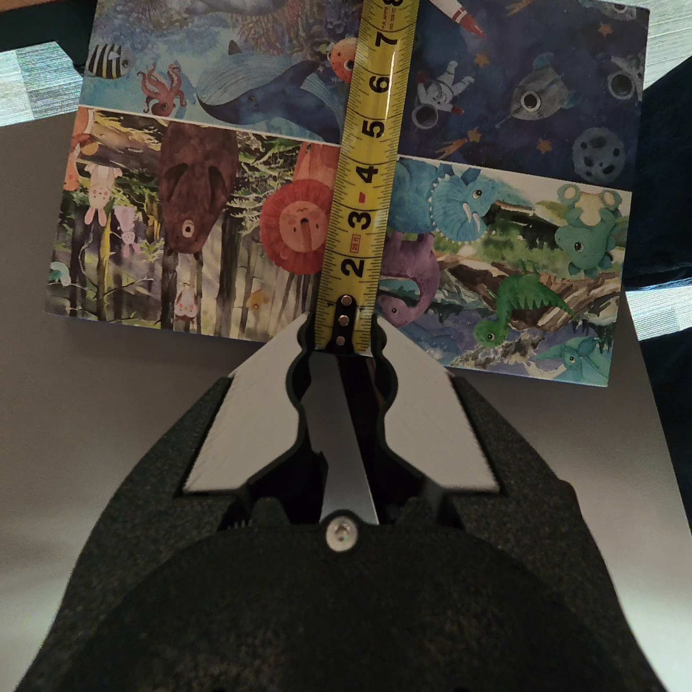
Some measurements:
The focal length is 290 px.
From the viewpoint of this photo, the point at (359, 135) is 6 inches away.
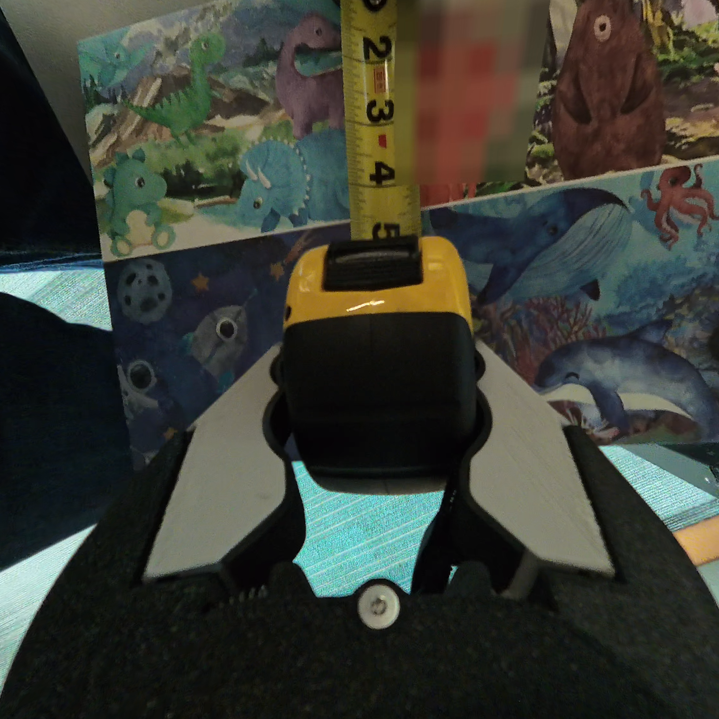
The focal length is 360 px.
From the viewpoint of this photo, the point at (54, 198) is 14 inches away.
